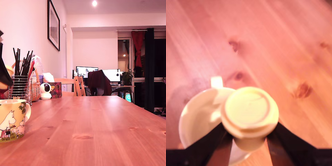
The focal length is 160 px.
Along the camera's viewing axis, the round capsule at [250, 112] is 92 millimeters out.
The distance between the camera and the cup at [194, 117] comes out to 177 millimeters.
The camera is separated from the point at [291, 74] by 295 millimeters.
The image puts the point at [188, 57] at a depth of 267 millimeters.
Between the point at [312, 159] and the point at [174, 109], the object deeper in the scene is the point at [174, 109].
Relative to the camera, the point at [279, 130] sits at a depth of 97 millimeters.
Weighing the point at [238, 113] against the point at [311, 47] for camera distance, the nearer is the point at [238, 113].
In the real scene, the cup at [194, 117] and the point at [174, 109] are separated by 71 millimeters, point to point.
